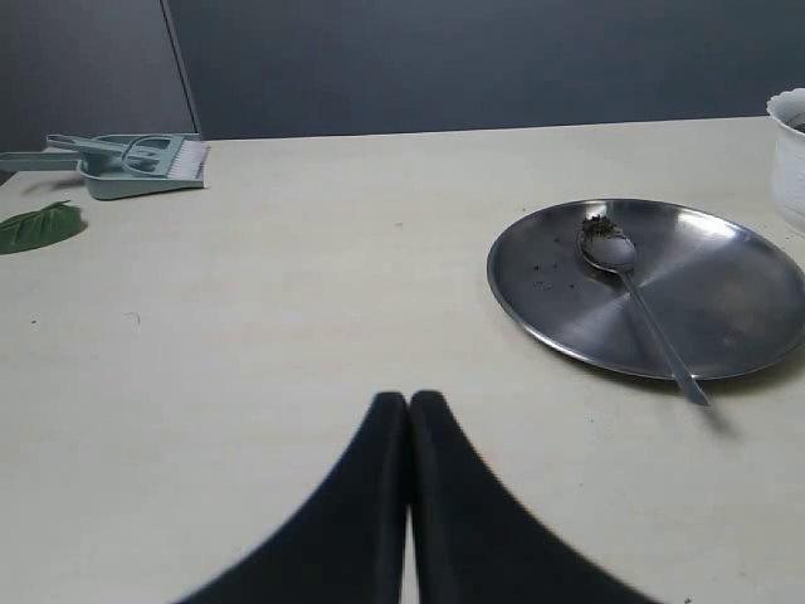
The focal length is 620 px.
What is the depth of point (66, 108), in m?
1.022
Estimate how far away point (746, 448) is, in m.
0.317
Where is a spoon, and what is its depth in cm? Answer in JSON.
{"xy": [635, 301], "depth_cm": 40.7}
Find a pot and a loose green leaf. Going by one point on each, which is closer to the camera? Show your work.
Pot: at (791, 151), depth ≈ 43.7 cm
Loose green leaf: at (38, 227), depth ≈ 53.1 cm
Comparison: 43.7 < 53.1
Answer: pot
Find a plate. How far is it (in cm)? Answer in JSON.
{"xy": [730, 290], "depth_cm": 41.0}
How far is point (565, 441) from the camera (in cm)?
32.6
